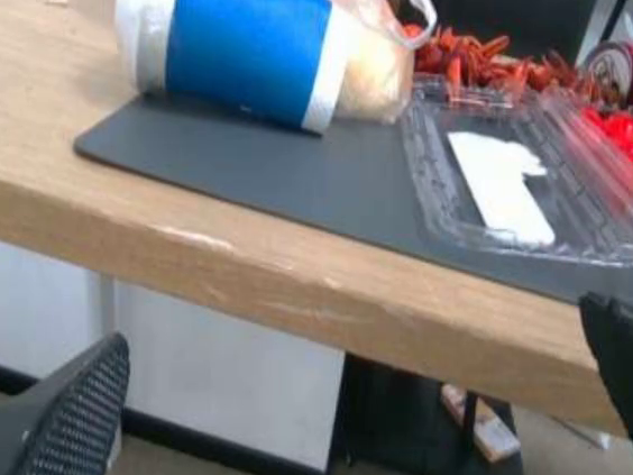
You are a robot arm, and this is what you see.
How far into the scene is point (102, 317), counting from the camera?
A) 227 cm B) 93 cm C) 145 cm
Answer:
B
I'd like the distance from the camera to point (523, 30).
A) 45 cm B) 69 cm
Answer:
B
Who's closer to the camera, point (433, 54) or point (395, 107)?
A) point (433, 54) B) point (395, 107)
Answer:
B
Range to point (236, 143)?
A) 6 cm B) 17 cm C) 29 cm D) 10 cm
Answer:
C
Estimate, in the real 3D scene, the distance from point (102, 317) to point (236, 143).
A) 148 cm B) 18 cm C) 74 cm D) 37 cm
Answer:
C
